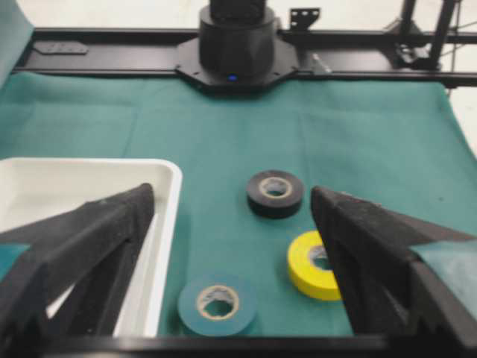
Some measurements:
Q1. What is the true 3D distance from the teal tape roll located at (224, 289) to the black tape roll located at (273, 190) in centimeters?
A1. 16.4

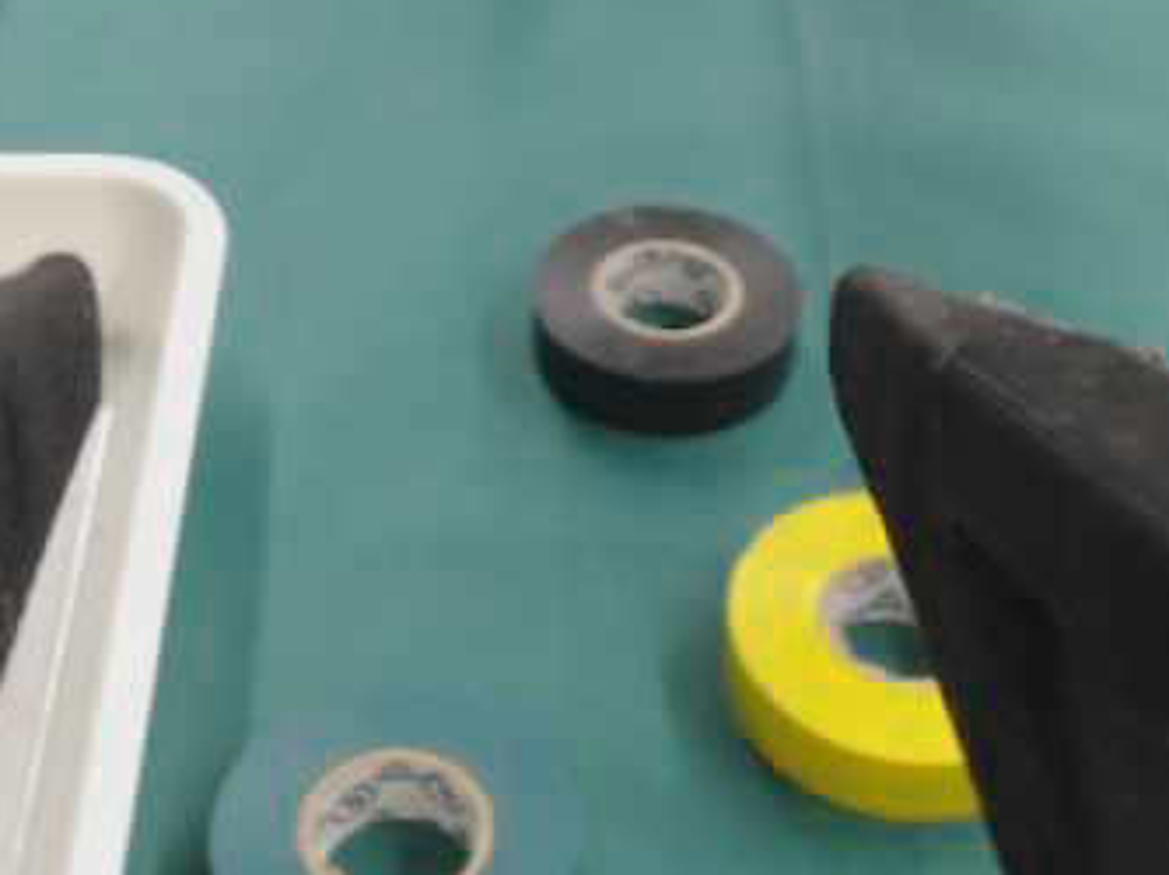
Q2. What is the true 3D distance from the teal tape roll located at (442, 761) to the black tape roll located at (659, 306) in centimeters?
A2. 16.0

